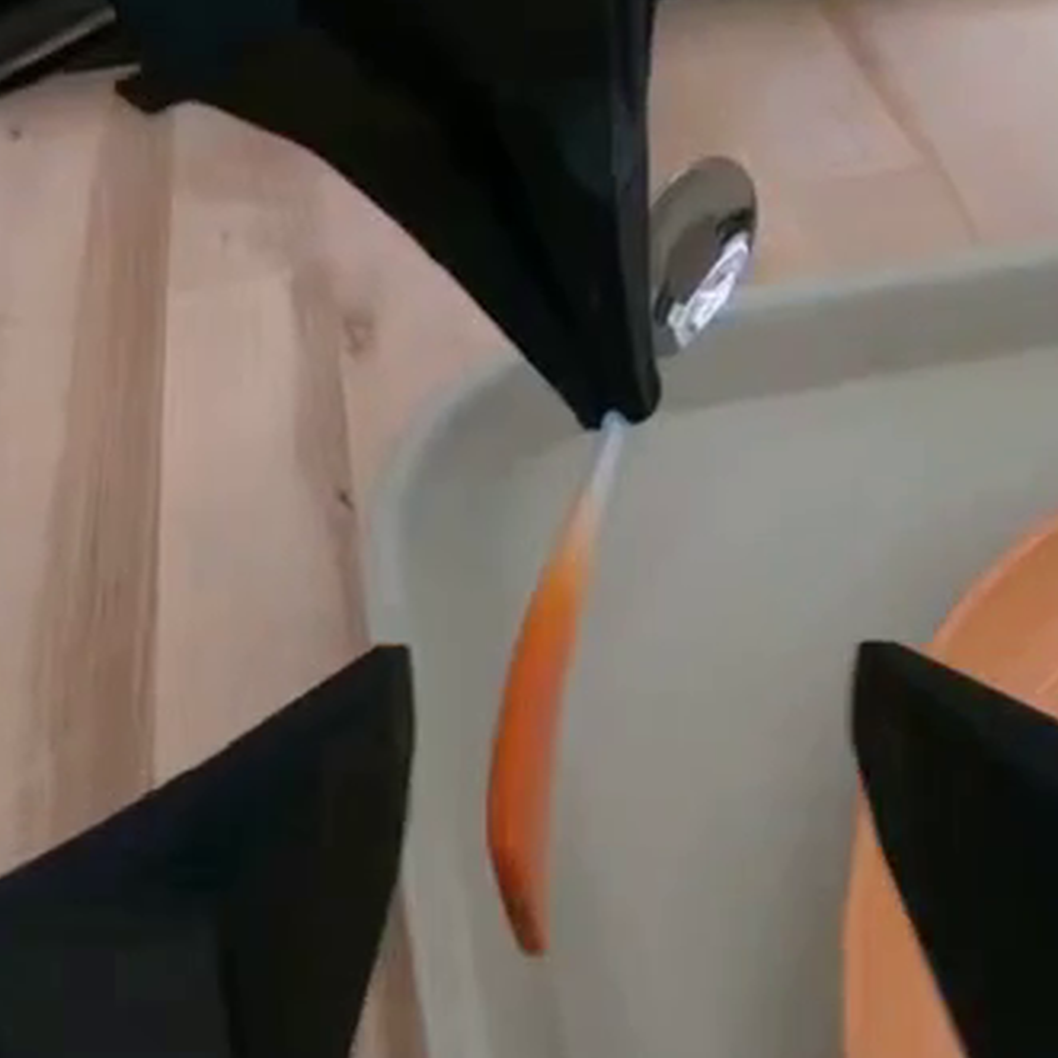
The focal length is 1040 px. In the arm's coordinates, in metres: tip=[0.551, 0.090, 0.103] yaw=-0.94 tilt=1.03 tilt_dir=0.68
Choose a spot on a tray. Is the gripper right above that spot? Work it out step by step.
Tray: at (902, 407)
Where the gripper would land: (630, 938)
Error right in the image ≈ 0.073 m
Error up in the image ≈ 0.124 m
Image right, in the arm's axes = (cos(yaw), sin(yaw)) = (cos(-0.94), sin(-0.94)) = (0.590, -0.808)
Image up, in the arm's axes = (-sin(yaw), cos(yaw)) = (0.808, 0.590)
Move = error right × image right + error up × image up = 0.073 × (0.590, -0.808) + 0.124 × (0.808, 0.590) = (0.143, 0.014) m
Target = tip + move = (0.551, 0.090) + (0.143, 0.014) = (0.694, 0.104) m
Distance to move = √(0.143² + 0.014²) = 0.144 m
Lined up (within 0.02 m)? 0.144 ≥ 0.02, so no
